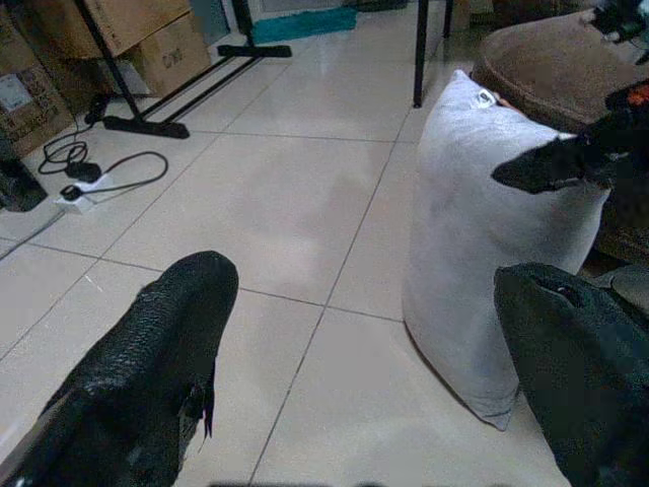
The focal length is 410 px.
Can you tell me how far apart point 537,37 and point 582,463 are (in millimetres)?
624

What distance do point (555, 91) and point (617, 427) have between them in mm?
510

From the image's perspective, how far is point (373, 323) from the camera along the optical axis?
2.380 ft

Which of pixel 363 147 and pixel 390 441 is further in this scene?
pixel 363 147

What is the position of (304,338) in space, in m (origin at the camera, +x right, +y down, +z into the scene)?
(-0.045, 0.166, 0.722)

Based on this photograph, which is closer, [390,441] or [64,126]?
[390,441]

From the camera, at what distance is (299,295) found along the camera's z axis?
0.789m

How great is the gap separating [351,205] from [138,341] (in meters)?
0.889

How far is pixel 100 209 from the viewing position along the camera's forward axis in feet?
3.489

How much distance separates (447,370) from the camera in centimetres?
58.1

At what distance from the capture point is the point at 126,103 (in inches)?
59.20

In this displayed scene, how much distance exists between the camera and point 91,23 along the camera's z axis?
3.690 feet

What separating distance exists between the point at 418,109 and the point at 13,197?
1.126 metres

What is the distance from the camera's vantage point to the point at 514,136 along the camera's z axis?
16.01 inches

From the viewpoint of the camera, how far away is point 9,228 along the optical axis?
41.60 inches

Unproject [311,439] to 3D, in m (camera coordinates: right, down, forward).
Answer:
(-0.027, 0.285, 0.598)

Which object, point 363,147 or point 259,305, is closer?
point 259,305

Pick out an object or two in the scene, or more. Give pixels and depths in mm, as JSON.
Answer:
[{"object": "pillow", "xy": [476, 234], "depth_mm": 442}]
